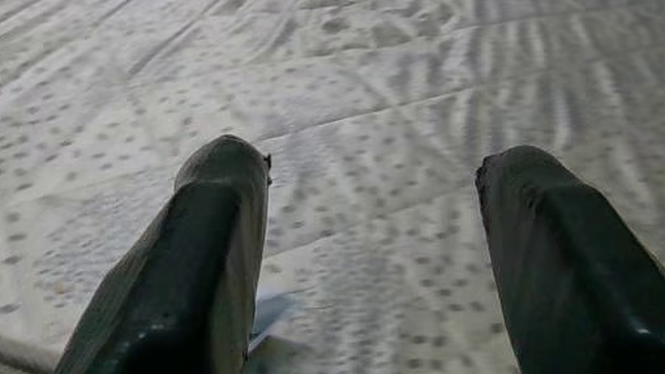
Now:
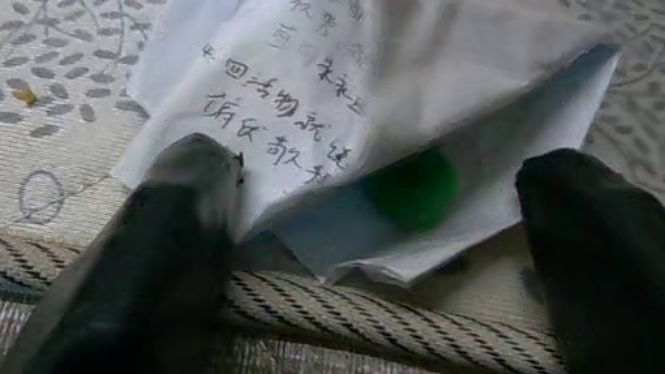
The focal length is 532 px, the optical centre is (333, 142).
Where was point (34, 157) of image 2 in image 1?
[54, 316]
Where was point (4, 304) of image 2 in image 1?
out of view
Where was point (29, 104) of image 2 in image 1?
[57, 293]
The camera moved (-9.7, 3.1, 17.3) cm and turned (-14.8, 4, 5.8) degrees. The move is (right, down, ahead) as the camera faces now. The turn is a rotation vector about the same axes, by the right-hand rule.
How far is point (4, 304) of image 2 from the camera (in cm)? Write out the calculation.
In image 1: out of view, so can't triangulate
Depth ≈ 9.1 cm
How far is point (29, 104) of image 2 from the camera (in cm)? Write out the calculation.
In image 1: (57, 293)
Lens distortion: small
Without the rotation = (57, 293) rotated by (14.8, -4, -5.8) degrees = (32, 183)
Disparity in y = 183 - 104 = 79 px
Pixels from centre = 183 - 142 = 41 px
Depth = (focal length * move down - pixels from centre * move ahead) / disparity = (532 * 3.1 - 41 * 17.3) / 79 = (1649.2 - 709.3) / 79 = 939.9 / 79 = 11.9 cm
